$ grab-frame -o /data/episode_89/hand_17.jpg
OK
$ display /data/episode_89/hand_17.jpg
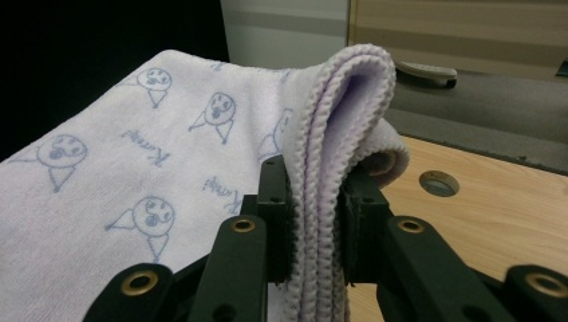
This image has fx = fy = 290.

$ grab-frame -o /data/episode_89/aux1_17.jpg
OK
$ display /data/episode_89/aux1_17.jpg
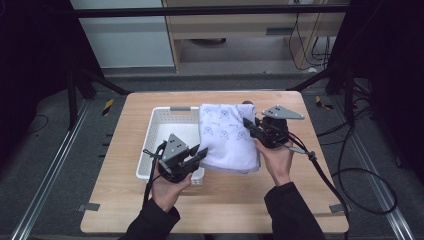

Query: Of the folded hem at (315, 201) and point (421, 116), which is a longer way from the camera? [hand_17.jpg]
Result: Point (421, 116)
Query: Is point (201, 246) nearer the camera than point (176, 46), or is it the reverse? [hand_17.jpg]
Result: Point (201, 246)
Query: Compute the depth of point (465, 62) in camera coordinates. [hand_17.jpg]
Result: 119.3 centimetres
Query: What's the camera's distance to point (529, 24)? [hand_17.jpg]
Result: 104.0 centimetres
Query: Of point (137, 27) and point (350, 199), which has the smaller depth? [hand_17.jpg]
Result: Point (350, 199)
